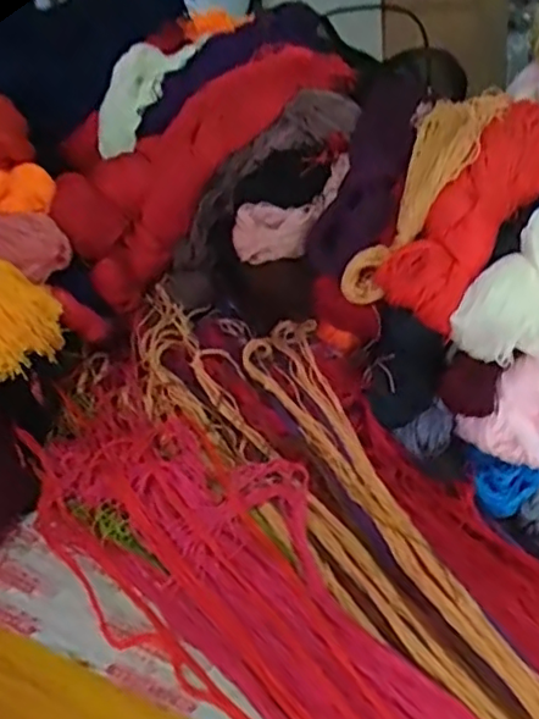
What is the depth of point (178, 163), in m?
0.70
